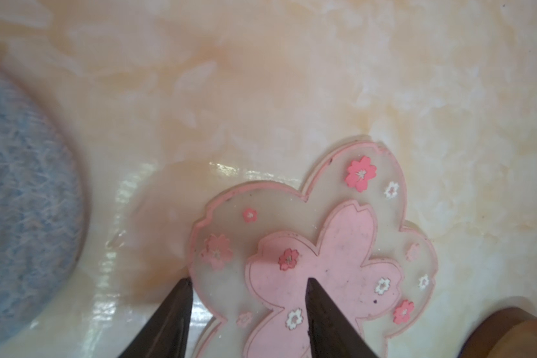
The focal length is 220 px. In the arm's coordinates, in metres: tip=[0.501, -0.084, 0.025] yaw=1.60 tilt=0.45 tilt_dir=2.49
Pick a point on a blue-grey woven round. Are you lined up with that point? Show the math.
Blue-grey woven round: at (3, 192)
Where the gripper would land: (244, 275)
Error right in the picture ≈ -0.083 m
Error up in the picture ≈ 0.044 m
Picture right, in the arm's axes = (cos(yaw), sin(yaw)) = (cos(1.60), sin(1.60)) = (-0.029, 1.000)
Picture up, in the arm's axes = (-sin(yaw), cos(yaw)) = (-1.000, -0.029)
Move = error right * picture right + error up * picture up = -0.083 * (-0.029, 1.000) + 0.044 * (-1.000, -0.029) = (-0.042, -0.084) m
Target = tip + move = (0.501, -0.084) + (-0.042, -0.084) = (0.459, -0.168) m
Distance to move = sqrt((-0.042)^2 + (-0.084)^2) = 0.094 m
Lined up (within 0.02 m)? 0.094 >= 0.02, so no
